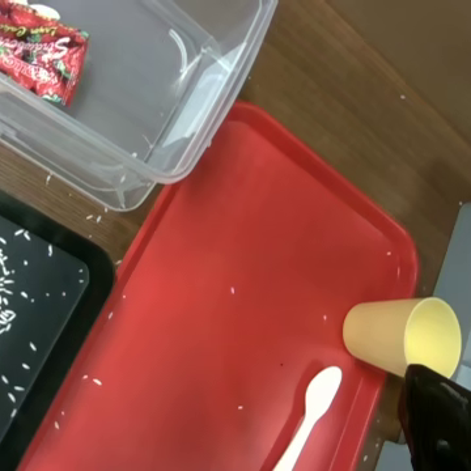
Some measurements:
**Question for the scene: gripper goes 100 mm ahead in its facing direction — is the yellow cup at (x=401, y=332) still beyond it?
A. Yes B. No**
A

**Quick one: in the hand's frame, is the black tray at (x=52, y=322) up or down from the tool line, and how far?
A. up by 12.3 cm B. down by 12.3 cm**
B

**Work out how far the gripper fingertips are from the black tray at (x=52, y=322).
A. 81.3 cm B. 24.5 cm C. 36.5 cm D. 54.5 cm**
B

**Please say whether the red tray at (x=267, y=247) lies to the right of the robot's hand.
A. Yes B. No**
A

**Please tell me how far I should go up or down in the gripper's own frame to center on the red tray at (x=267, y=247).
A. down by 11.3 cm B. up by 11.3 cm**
A

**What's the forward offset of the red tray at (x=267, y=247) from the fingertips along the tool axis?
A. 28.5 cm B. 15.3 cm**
A

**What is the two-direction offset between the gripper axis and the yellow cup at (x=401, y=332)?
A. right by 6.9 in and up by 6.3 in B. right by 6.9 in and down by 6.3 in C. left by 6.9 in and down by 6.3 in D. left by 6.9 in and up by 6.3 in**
B

